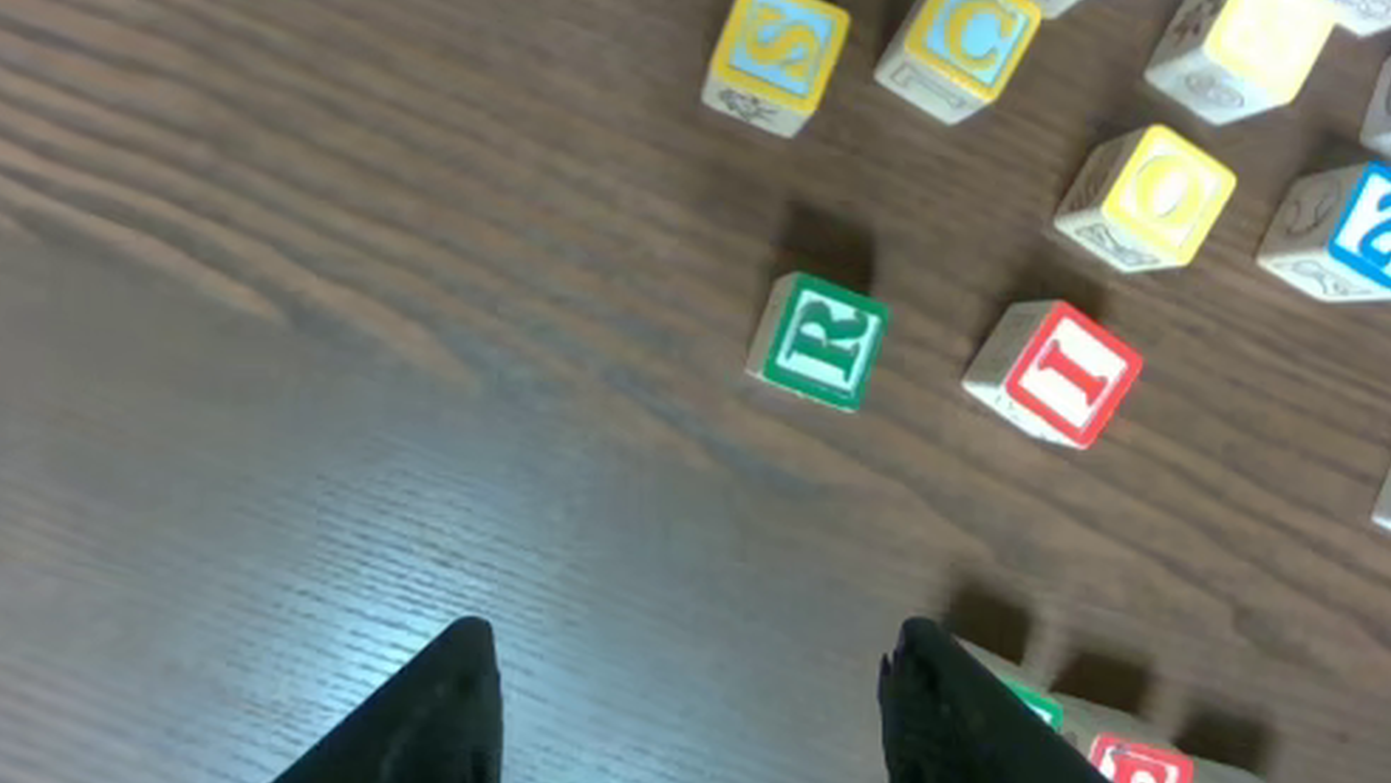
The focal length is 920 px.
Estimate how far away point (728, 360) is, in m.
0.272
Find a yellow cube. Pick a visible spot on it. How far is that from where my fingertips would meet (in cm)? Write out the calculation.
Where the fingertips would meet: at (676, 673), depth ≈ 9.5 cm
Yellow cube: at (1146, 196), depth ≈ 24.9 cm
Forward = object depth − fingertip depth = 24.9 − 9.5 = 15.4 cm
Right of the fingertips ≈ 12.6 cm
Down from the fingertips ≈ -7.5 cm
Total distance = √(forward² + right² + down²) = √(15.4² + 12.6² + (-7.5)²) = 21.3 cm
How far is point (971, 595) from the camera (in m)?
0.278
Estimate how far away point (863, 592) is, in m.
0.276
